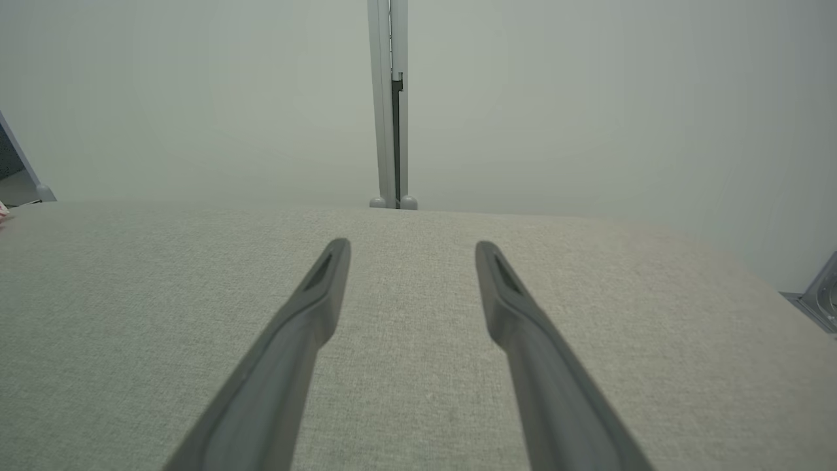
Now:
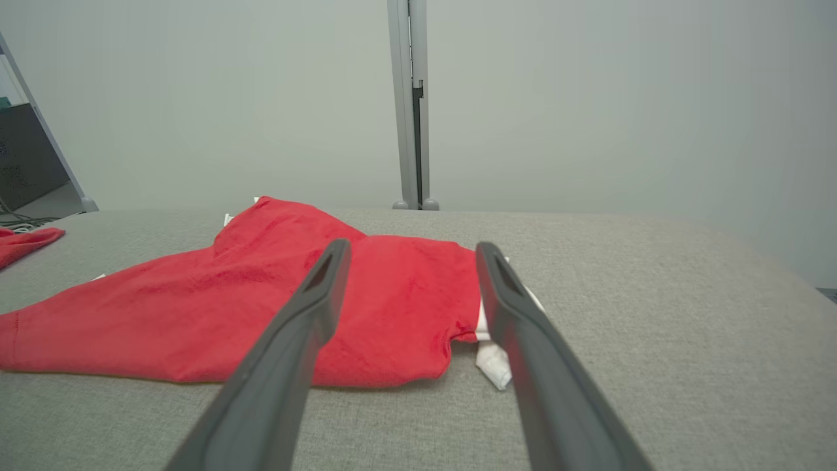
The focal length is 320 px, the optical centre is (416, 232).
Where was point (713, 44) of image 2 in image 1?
[693, 49]
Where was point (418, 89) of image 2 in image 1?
[398, 81]
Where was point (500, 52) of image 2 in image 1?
[482, 48]
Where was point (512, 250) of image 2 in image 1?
hidden
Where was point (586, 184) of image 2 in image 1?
[564, 185]
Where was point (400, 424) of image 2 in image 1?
[359, 452]
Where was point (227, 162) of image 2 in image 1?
[194, 152]
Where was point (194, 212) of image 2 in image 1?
[152, 206]
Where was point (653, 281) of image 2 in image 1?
[629, 291]
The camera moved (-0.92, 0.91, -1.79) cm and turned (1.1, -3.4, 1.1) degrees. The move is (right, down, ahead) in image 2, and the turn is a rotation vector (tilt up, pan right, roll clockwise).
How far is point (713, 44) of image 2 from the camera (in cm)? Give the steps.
Match in image 1: (693, 49)
Lens distortion: too large to triangulate
Estimated depth ≈ 51.4 cm
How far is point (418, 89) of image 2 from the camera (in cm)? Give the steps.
Match in image 1: (398, 81)
Lens distortion: small
Corrected for the turn = (398, 81) rotated by (-1.1, 3.4, -1.1) degrees = (414, 89)
Shift in x = 414 - 418 = -4 px, too small to triangulate
Estimated depth ≈ 64.5 cm
